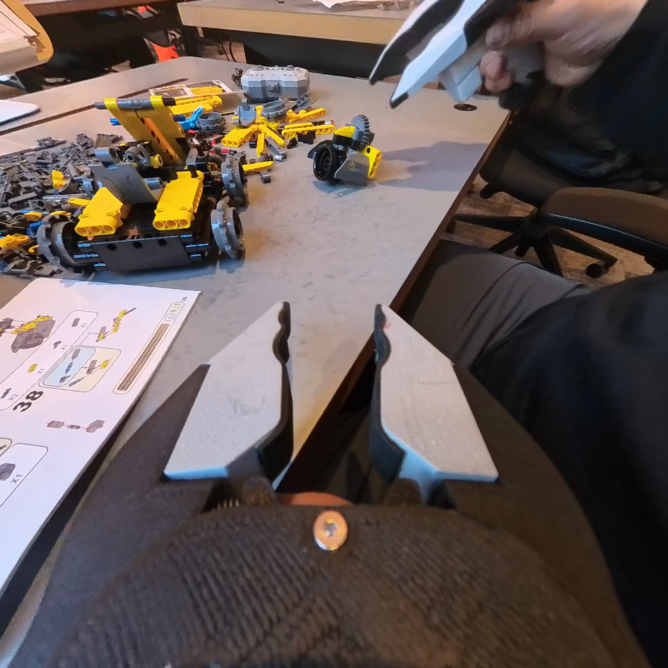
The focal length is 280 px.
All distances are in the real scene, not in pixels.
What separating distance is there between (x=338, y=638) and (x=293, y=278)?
0.19m

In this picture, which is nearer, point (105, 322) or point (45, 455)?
point (45, 455)

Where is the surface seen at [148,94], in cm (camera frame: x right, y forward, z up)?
(-33.0, 49.9, 42.6)

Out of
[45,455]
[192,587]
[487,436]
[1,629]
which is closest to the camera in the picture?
[192,587]

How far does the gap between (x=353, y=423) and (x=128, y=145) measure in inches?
9.68

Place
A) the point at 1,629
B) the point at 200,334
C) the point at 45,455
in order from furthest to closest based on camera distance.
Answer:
the point at 200,334 > the point at 45,455 > the point at 1,629

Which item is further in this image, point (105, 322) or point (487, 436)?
point (105, 322)

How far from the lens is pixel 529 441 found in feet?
0.23

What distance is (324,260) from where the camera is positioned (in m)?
0.22

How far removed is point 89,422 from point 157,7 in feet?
7.84

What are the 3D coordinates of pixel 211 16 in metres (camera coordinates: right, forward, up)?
(-0.260, 0.599, 0.677)

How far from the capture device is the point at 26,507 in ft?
0.38

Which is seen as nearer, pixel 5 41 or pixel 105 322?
pixel 105 322

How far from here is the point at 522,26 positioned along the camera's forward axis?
0.22 meters

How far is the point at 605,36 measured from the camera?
22.8 centimetres

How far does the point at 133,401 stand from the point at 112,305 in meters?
0.08

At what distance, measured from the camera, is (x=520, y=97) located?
0.941 ft

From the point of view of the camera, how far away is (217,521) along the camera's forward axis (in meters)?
0.05

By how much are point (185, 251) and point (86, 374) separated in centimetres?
9.7

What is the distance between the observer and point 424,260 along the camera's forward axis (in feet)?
0.78

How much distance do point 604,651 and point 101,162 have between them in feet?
0.86

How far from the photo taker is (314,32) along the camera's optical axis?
0.53 meters

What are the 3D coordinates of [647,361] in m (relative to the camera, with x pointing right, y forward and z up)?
(0.142, 0.128, -0.012)
